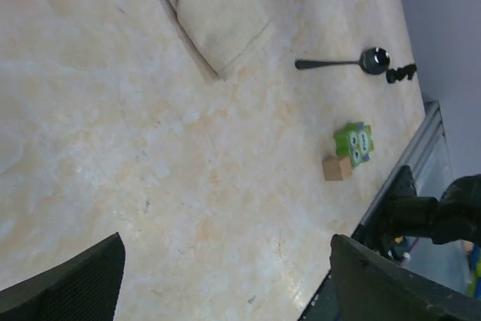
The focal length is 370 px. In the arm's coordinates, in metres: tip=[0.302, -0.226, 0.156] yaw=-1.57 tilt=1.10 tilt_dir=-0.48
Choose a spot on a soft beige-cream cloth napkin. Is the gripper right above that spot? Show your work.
Soft beige-cream cloth napkin: at (222, 18)
Where the gripper would land: (89, 230)
Gap right in the picture ≈ 0.105 m
Gap up in the picture ≈ 0.181 m
Picture right, in the arm's axes = (cos(yaw), sin(yaw)) = (cos(-1.57), sin(-1.57)) = (0.001, -1.000)
Picture up, in the arm's axes = (-sin(yaw), cos(yaw)) = (1.000, 0.001)
Move = gap right * picture right + gap up * picture up = 0.105 * (0.001, -1.000) + 0.181 * (1.000, 0.001) = (0.181, -0.105) m
Goal = tip + move = (0.302, -0.226) + (0.181, -0.105) = (0.483, -0.331) m
Length of the move = sqrt(0.181^2 + (-0.105)^2) = 0.209 m
Lined up (within 0.02 m)? 0.209 >= 0.02, so no
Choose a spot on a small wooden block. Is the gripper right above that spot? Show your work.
Small wooden block: at (337, 165)
Where the gripper would land: (89, 230)
Gap right in the picture ≈ 0.293 m
Gap up in the picture ≈ 0.070 m
Picture right, in the arm's axes = (cos(yaw), sin(yaw)) = (cos(-1.57), sin(-1.57)) = (0.001, -1.000)
Picture up, in the arm's axes = (-sin(yaw), cos(yaw)) = (1.000, 0.001)
Move = gap right * picture right + gap up * picture up = 0.293 * (0.001, -1.000) + 0.070 * (1.000, 0.001) = (0.070, -0.293) m
Goal = tip + move = (0.302, -0.226) + (0.070, -0.293) = (0.372, -0.519) m
Length of the move = sqrt(0.070^2 + (-0.293)^2) = 0.301 m
Lined up (within 0.02 m)? 0.301 >= 0.02, so no
